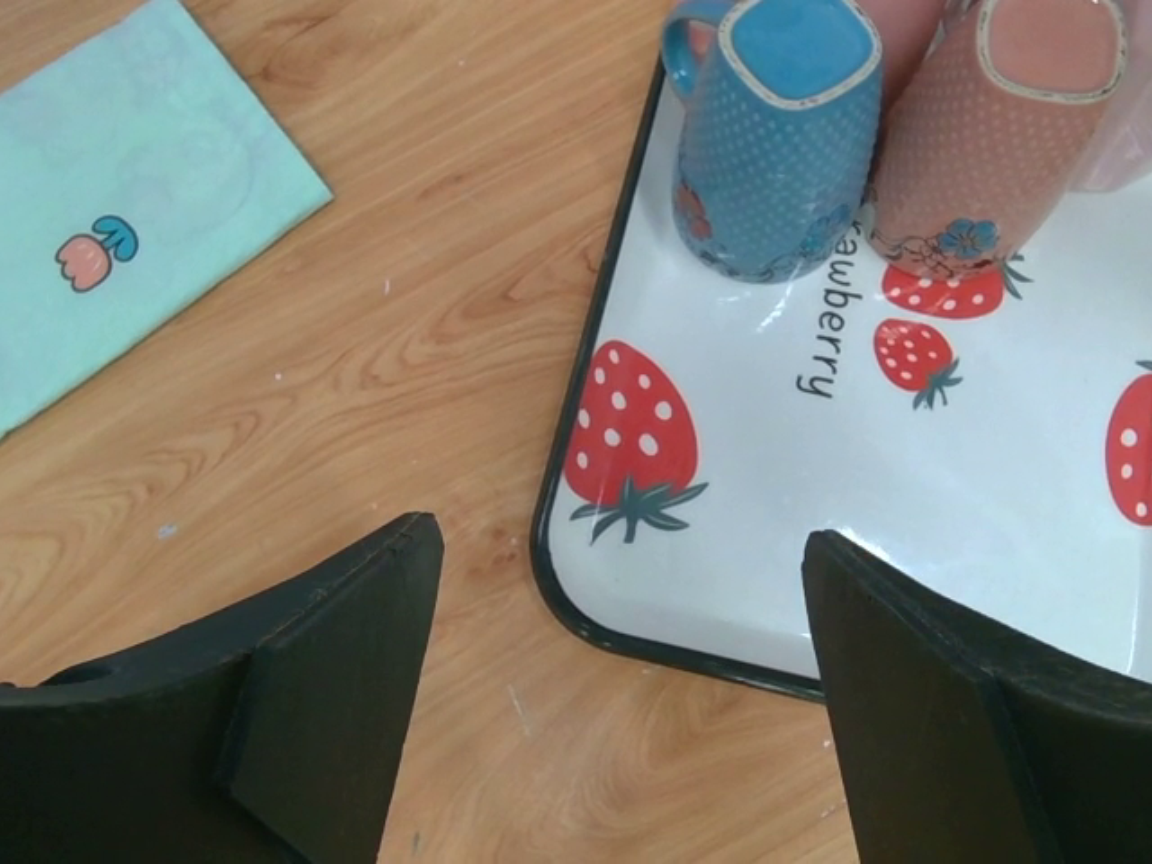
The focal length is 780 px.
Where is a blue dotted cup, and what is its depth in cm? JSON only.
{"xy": [782, 89], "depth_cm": 25.8}
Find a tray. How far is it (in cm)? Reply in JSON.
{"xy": [962, 472], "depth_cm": 32.7}
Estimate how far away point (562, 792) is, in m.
0.306
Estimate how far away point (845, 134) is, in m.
0.272
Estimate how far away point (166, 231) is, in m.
0.367
